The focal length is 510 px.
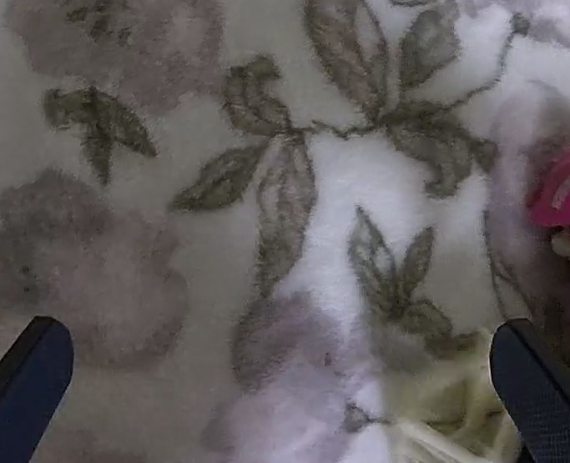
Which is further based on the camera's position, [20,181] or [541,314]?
[541,314]

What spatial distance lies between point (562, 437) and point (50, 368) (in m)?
0.10

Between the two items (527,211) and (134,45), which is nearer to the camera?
(134,45)

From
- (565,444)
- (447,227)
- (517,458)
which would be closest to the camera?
(565,444)

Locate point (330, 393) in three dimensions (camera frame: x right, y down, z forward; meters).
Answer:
(0.013, 0.049, 0.149)

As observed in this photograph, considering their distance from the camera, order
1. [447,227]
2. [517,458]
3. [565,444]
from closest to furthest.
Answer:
[565,444], [517,458], [447,227]

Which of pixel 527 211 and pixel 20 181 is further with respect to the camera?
pixel 527 211

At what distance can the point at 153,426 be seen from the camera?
0.14 m

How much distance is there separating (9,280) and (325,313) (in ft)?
0.30

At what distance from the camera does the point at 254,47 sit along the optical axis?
150mm

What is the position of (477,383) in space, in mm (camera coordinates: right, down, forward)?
(64, 52, 158)

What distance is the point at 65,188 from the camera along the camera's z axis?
13.7 centimetres

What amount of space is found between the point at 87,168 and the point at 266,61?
63 millimetres

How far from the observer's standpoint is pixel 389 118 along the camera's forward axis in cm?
15.7

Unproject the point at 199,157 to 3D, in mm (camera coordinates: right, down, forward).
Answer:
(-24, -21, 145)

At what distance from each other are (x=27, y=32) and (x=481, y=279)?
0.547 feet

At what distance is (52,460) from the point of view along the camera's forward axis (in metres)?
0.13

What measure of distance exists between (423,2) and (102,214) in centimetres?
12.8

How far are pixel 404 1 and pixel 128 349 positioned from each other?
14.3cm

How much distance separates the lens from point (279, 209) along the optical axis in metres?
0.15

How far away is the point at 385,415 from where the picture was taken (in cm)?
15.2

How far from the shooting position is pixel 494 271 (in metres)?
0.16

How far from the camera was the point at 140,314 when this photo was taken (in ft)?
0.46
